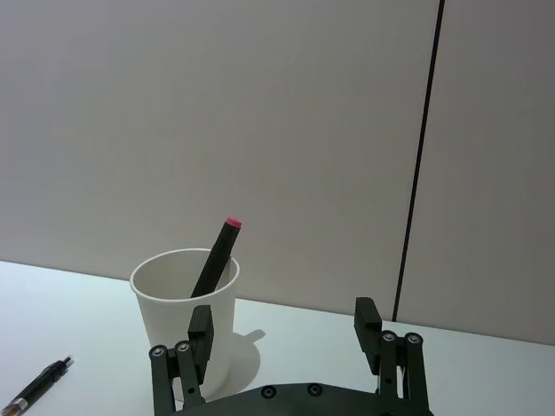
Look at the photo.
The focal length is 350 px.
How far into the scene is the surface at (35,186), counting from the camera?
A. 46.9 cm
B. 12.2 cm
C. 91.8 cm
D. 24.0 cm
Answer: A
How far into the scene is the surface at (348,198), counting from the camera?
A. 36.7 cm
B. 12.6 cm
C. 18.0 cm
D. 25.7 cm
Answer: A
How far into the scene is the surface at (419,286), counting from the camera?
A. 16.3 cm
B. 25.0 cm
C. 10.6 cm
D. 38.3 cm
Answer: D
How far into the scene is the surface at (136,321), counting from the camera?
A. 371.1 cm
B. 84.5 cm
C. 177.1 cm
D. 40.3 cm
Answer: D
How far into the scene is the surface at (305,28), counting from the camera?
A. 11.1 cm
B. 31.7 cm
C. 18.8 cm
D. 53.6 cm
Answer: B
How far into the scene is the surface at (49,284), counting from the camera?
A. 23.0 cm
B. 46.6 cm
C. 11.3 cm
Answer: B
